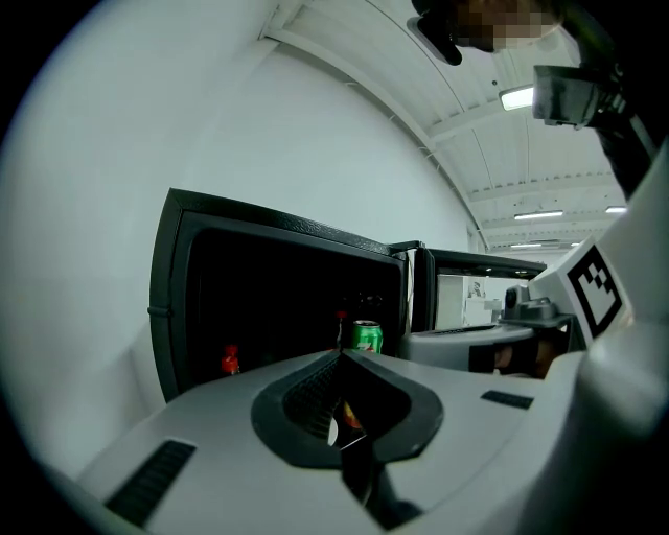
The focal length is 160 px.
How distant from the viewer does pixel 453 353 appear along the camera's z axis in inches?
3.56

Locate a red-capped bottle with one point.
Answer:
(228,359)

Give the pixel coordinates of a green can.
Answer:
[366, 338]
